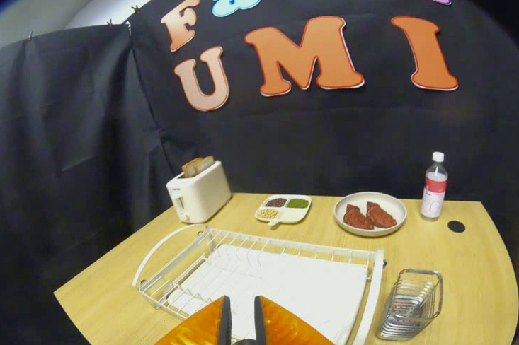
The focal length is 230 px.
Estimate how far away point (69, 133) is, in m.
0.792
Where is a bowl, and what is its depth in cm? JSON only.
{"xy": [369, 213], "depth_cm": 54.5}
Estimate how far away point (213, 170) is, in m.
0.743
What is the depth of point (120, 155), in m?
1.003
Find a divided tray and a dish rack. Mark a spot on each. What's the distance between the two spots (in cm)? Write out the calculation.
Divided tray: pixel (282, 208), depth ≈ 68.2 cm
Dish rack: pixel (262, 272), depth ≈ 45.7 cm
Difference in the image plane ≈ 16.6 cm
Depth difference = 68.2 - 45.7 = 22.5 cm
Total distance = √(difference in the image plane² + depth difference²) = √(16.6² + 22.5²) = 28.0 cm
